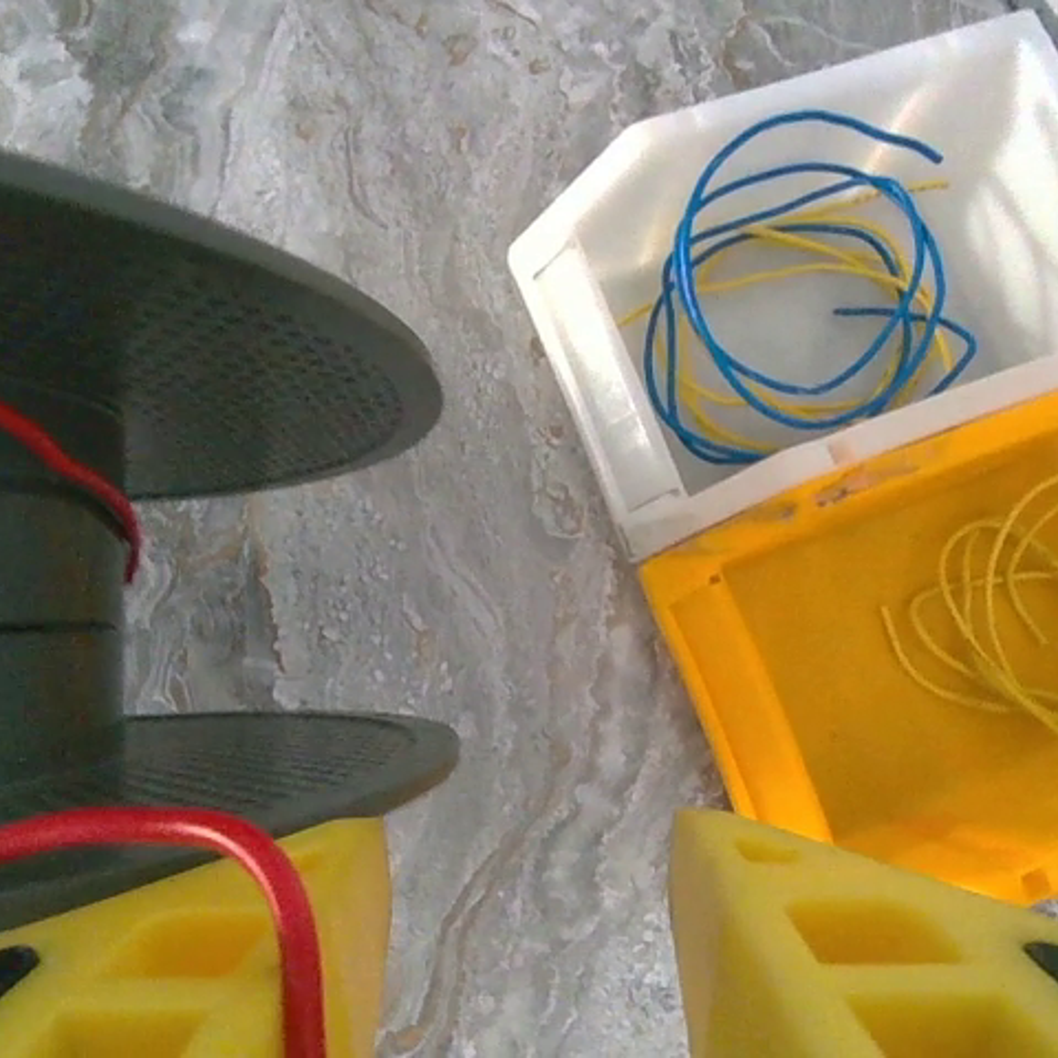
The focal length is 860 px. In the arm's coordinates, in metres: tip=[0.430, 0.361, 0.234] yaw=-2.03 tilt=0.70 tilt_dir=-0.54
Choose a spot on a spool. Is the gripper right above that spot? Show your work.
Spool: at (36, 375)
Going straight down, the gripper lands at: (489, 790)
Offset right in the image ≈ -0.071 m
Offset up in the image ≈ 0.067 m
Image right, in the arm's axes = (cos(yaw), sin(yaw)) = (cos(-2.03), sin(-2.03)) = (-0.443, -0.896)
Image up, in the arm's axes = (-sin(yaw), cos(yaw)) = (0.896, -0.443)
Move = offset right * image right + offset up * image up = -0.071 * (-0.443, -0.896) + 0.067 * (0.896, -0.443) = (0.091, 0.034) m
Goal = tip + move = (0.430, 0.361) + (0.091, 0.034) = (0.521, 0.395) m
Length of the move = sqrt(0.091^2 + 0.034^2) = 0.097 m
Lined up (within 0.02 m)? 0.097 >= 0.02, so no
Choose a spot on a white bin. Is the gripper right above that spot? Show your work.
White bin: at (576, 331)
Going straight down, the gripper lands at: (489, 790)
Offset right in the image ≈ 0.030 m
Offset up in the image ≈ 0.150 m
Image right, in the arm's axes = (cos(yaw), sin(yaw)) = (cos(-2.03), sin(-2.03)) = (-0.443, -0.896)
Image up, in the arm's axes = (-sin(yaw), cos(yaw)) = (0.896, -0.443)
Move = offset right * image right + offset up * image up = 0.030 * (-0.443, -0.896) + 0.150 * (0.896, -0.443) = (0.121, -0.093) m
Goal = tip + move = (0.430, 0.361) + (0.121, -0.093) = (0.551, 0.268) m
Length of the move = sqrt(0.121^2 + (-0.093)^2) = 0.153 m
Lined up (within 0.02 m)? 0.153 >= 0.02, so no
